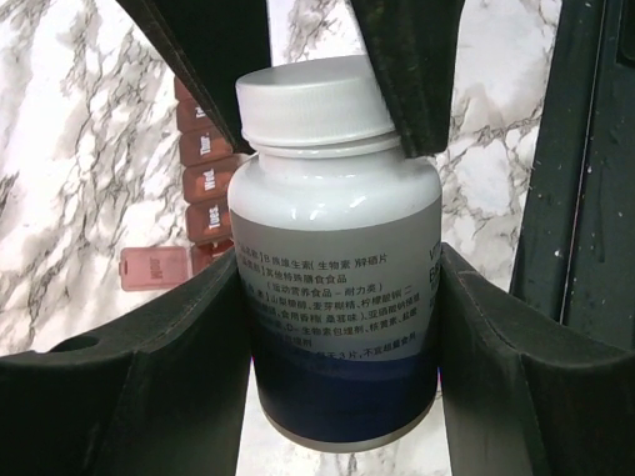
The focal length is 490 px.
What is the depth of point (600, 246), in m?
0.32
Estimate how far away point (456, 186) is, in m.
0.34
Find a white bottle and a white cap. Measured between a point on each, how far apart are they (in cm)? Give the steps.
White bottle: at (335, 213), depth ≈ 9.4 cm
White cap: at (313, 103), depth ≈ 9.1 cm
Gap across the image ≈ 2.1 cm
Depth gap = 9.4 - 9.1 = 0.3 cm
Distance = √(gap across the image² + depth gap²) = √(2.1² + 0.3²) = 2.1 cm
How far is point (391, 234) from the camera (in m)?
0.10
